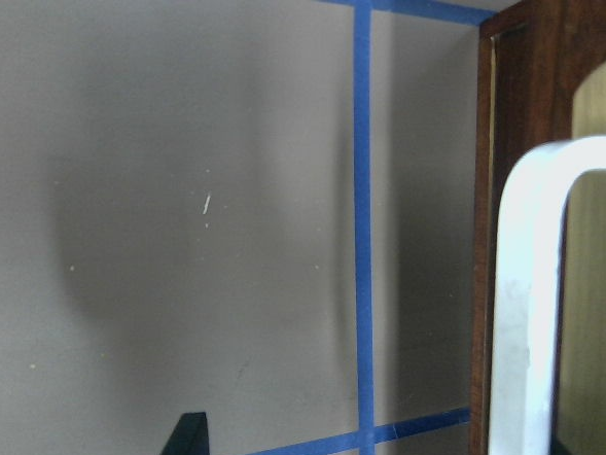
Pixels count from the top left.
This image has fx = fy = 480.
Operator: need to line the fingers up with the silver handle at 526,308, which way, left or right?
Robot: Going by the photo, right.
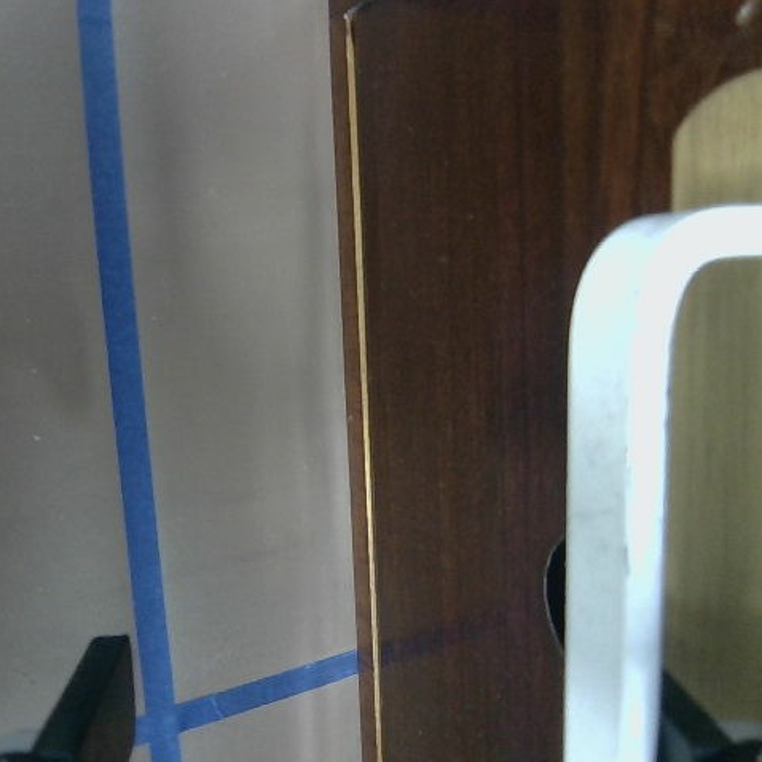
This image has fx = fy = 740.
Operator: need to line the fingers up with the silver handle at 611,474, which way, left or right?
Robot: Going by the photo, right.
